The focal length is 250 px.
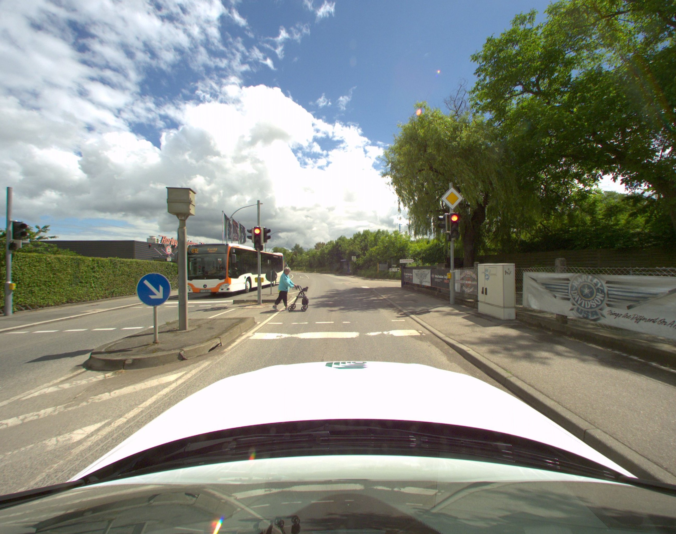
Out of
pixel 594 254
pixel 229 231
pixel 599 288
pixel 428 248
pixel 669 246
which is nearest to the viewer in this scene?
pixel 599 288

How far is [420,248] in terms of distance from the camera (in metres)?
37.7

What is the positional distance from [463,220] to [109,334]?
1876 centimetres

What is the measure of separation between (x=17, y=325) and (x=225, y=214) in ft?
76.9

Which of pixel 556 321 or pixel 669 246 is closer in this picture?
pixel 556 321

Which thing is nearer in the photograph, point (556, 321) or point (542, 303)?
point (556, 321)

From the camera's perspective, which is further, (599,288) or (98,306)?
(98,306)

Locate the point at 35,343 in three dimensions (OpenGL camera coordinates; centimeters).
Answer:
(-666, -166, -548)

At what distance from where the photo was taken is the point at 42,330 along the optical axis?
6.76m

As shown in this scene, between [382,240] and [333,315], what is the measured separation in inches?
1186

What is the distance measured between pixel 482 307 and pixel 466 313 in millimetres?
467

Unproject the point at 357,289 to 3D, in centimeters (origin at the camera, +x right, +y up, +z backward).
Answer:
(96, -155, -1671)

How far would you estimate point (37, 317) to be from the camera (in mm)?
8242

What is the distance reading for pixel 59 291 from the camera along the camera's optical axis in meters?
10.2

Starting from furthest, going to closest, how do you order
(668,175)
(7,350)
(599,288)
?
(668,175)
(7,350)
(599,288)

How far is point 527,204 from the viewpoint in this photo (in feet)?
46.9

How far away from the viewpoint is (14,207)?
8.47 meters

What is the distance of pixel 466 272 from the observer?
8510 millimetres

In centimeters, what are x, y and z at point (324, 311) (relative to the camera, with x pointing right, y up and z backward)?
(-62, -155, -855)

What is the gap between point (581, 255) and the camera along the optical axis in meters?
14.0

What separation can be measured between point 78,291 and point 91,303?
0.86 m

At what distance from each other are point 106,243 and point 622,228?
39.8 m

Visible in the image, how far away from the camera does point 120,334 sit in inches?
237
